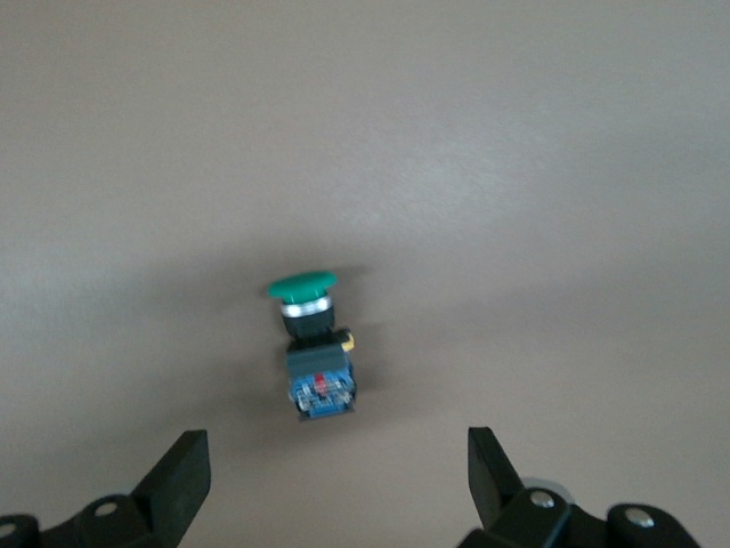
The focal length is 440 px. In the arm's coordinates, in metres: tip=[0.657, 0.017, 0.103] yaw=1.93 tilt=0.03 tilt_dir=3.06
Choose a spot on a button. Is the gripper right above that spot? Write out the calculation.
Button: pixel (310, 341)
Where the gripper would land: (344, 370)
Offset right in the picture ≈ -0.019 m
Offset up in the picture ≈ 0.016 m
Picture right, in the arm's axes = (cos(yaw), sin(yaw)) = (cos(1.93), sin(1.93)) = (-0.352, 0.936)
Picture up, in the arm's axes = (-sin(yaw), cos(yaw)) = (-0.936, -0.352)
Move = offset right × picture right + offset up × picture up = -0.019 × (-0.352, 0.936) + 0.016 × (-0.936, -0.352) = (-0.008, -0.023) m
Goal = tip + move = (0.657, 0.017) + (-0.008, -0.023) = (0.649, -0.006) m
Length of the move = √((-0.008)² + (-0.023)²) = 0.024 m
Lined up (within 0.02 m)? 0.024 ≥ 0.02, so no
